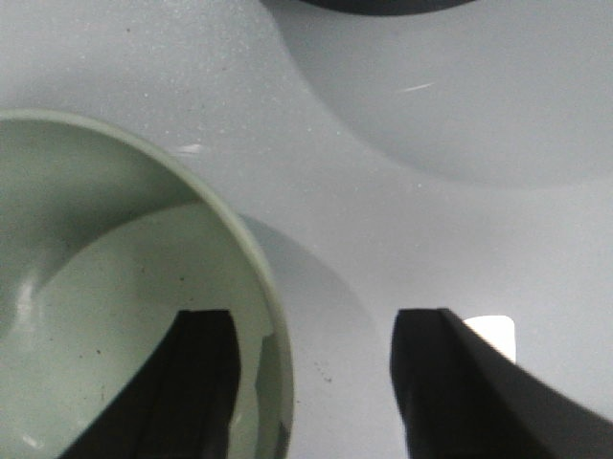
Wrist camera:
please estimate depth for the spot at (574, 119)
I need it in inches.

Somewhere near 6.3 in.

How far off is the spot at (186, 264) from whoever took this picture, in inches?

It's 6.8 in away.

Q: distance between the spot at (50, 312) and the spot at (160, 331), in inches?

About 1.8 in apart.

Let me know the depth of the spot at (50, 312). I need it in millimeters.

Depth: 185 mm.

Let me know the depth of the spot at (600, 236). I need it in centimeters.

It's roughly 16.1 cm from the lens.

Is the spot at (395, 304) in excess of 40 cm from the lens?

no

